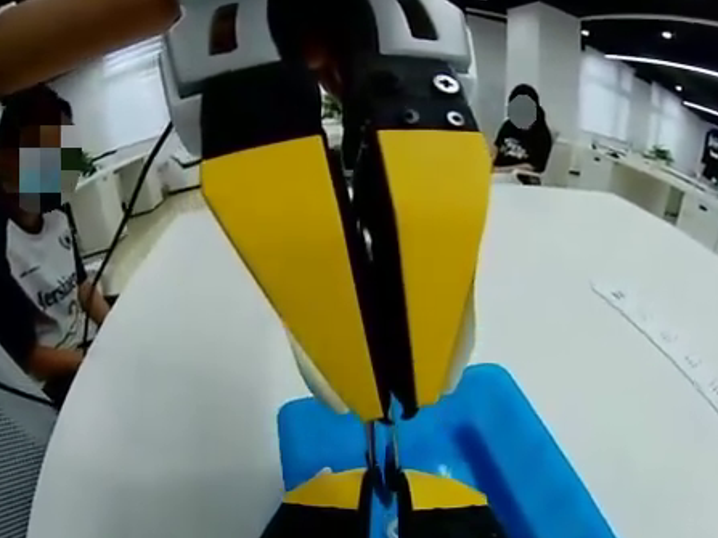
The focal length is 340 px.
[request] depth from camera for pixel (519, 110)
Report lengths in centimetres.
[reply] Estimated at 186.2 centimetres.
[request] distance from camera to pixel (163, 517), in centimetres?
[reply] Somewhere near 13.2 centimetres.
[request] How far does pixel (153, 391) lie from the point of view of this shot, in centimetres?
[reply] 22.2 centimetres, roughly.
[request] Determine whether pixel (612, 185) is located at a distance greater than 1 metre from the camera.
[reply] yes
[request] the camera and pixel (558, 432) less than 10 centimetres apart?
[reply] no
